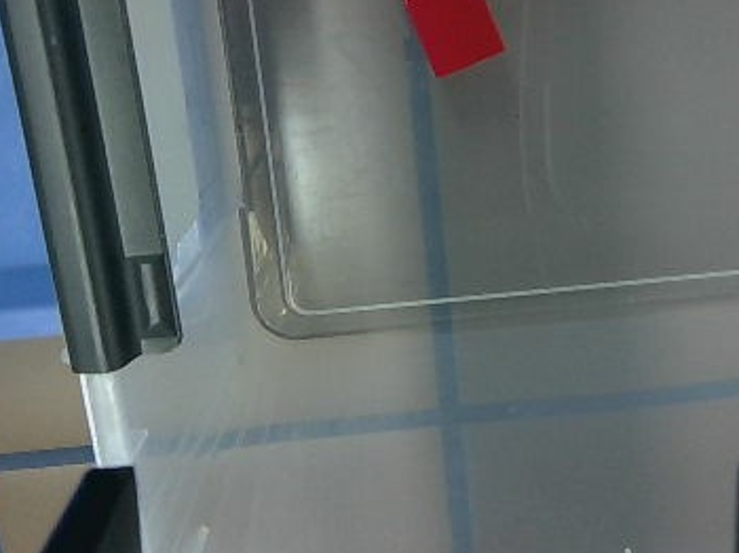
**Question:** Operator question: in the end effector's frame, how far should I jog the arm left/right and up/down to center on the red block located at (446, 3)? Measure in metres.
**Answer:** 0.022m right and 0.083m up.

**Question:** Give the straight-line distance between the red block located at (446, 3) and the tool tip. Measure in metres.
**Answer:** 0.263m.

